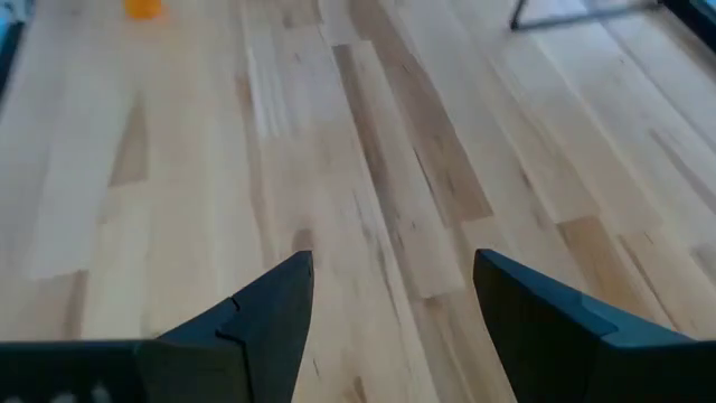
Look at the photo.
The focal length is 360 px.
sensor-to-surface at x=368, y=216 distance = 28.3 cm
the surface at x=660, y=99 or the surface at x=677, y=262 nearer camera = the surface at x=677, y=262
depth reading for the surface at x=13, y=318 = 23.9 cm
